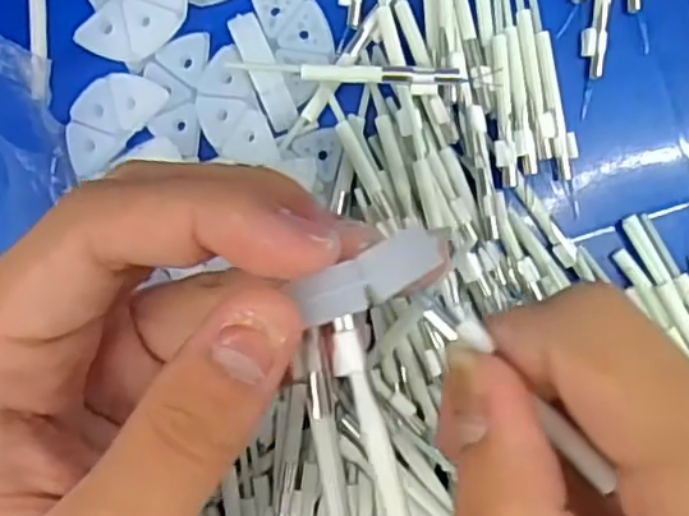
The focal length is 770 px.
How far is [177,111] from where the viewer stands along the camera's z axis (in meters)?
0.249

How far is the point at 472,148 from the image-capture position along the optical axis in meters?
0.240

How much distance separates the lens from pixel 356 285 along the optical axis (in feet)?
0.455

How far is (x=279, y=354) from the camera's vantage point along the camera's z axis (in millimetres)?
138

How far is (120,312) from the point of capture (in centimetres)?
17.3

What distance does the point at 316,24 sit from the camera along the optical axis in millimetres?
247

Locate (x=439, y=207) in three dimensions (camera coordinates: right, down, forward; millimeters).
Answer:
(29, -15, 235)

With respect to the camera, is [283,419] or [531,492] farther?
[283,419]

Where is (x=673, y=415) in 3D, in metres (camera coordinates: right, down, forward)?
(0.053, 0.026, 0.122)

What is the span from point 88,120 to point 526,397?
0.170m

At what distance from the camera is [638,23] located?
0.247 meters

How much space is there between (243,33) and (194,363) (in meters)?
0.137

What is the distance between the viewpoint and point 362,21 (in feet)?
0.809

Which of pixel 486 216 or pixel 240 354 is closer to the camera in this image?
pixel 240 354

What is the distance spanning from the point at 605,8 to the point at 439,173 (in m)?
0.076

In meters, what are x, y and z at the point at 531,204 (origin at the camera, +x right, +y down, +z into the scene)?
(0.061, -0.017, 0.248)

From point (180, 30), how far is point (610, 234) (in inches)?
6.02

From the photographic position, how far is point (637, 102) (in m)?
0.251

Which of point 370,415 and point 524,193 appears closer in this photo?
point 370,415

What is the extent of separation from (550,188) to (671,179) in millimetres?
40

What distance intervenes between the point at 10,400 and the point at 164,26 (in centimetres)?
13.6
